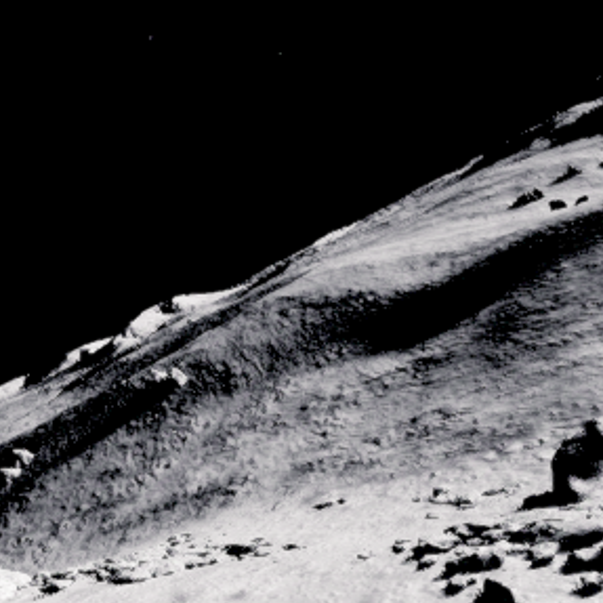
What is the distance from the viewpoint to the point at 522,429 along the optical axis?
36822 millimetres

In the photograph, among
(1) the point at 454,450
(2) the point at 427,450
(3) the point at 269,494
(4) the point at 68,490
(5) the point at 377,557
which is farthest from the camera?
(4) the point at 68,490

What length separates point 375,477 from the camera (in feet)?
141

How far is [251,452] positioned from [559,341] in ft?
103

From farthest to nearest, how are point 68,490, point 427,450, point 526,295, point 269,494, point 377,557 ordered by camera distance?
point 68,490 > point 526,295 > point 269,494 > point 427,450 > point 377,557

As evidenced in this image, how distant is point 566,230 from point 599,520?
65.3 meters

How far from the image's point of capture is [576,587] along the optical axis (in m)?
13.7

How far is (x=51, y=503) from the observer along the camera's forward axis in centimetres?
8075

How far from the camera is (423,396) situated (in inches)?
2259

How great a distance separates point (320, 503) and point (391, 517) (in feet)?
37.3

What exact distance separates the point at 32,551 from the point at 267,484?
94.7ft

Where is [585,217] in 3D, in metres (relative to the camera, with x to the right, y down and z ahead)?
(33.13, -9.94, 75.98)

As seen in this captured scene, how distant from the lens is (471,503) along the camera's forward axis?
1093 inches

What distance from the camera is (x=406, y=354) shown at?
75.3m

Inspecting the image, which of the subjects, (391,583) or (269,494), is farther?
(269,494)

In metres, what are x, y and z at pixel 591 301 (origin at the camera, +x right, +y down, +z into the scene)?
(23.31, -0.22, 53.43)

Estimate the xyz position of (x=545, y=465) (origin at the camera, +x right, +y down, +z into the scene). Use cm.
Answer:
(1061, 681, 3020)

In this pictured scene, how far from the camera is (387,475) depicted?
1644 inches

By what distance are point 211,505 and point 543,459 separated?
32.8 meters

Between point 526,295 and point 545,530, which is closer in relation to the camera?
point 545,530

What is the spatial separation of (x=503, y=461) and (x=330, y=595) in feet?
60.7

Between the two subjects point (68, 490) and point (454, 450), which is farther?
point (68, 490)

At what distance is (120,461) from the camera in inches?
3286
